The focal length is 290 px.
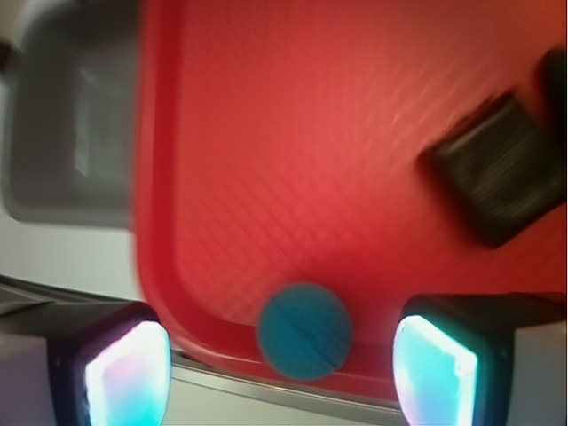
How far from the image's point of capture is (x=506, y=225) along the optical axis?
124 millimetres

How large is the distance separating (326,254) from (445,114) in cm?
9.5

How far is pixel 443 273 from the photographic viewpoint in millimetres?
147

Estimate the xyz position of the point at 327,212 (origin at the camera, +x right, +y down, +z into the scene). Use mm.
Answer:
(32, -3, 162)

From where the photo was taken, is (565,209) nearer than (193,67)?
Yes

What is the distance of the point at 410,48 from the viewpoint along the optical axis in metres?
0.146

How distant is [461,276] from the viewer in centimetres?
14.4

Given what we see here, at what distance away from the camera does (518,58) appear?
13.1 cm

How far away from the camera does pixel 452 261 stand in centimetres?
14.5

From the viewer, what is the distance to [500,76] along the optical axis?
0.440 ft

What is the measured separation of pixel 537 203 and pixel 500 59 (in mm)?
74

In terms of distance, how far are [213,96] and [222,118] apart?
0.015 metres

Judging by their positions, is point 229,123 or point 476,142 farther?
point 229,123

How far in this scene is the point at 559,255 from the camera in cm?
13.0

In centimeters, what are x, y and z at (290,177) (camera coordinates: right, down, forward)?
(1.2, -2.2, 16.6)

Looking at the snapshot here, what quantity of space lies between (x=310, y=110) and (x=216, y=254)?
0.331ft

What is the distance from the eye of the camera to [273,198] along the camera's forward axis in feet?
0.555

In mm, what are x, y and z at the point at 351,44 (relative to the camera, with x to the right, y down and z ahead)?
(45, -94, 154)

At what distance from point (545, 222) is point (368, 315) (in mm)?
99

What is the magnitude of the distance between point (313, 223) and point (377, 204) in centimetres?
3.5
